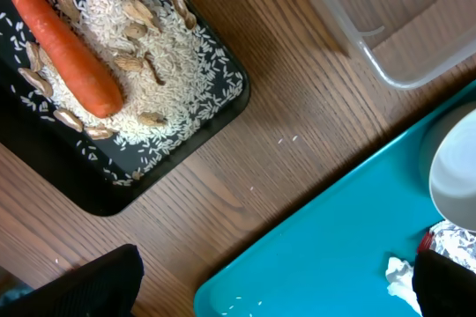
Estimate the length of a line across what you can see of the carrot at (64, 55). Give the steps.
Real size ≈ 2.7 cm
Edge pixels: (53, 64), (83, 42)
Size in the image = √((83 − 53)² + (64 − 42)²) = 37 px
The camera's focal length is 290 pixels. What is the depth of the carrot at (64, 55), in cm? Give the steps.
Depth = focal length × real size / size in the image = 290 × 2.7 / 37 = 21.2 cm
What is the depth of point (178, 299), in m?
0.336
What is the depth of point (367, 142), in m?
0.269
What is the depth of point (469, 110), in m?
0.216
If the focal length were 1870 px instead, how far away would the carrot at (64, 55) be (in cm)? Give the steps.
Depth = focal length × real size / size in the image = 1870 × 2.7 / 37 = 136.5 cm
